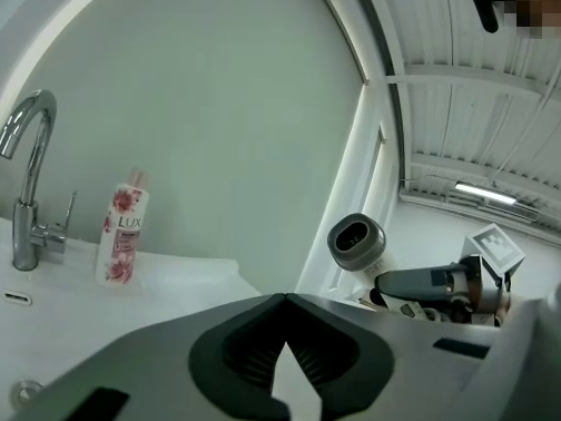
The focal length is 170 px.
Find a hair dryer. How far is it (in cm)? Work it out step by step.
Pixel: (357, 243)
Opposite edges: (341, 267), (382, 230)
Size in pixels = √((382 - 341)² + (267 - 230)²) = 55 px
Real size ≈ 5.8 cm
Distance from the camera = focal length × real size / size in pixels = 170 × 5.8 / 55 = 17.9 cm
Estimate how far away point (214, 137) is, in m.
0.493
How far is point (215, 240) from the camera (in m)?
0.585
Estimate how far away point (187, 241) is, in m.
0.507
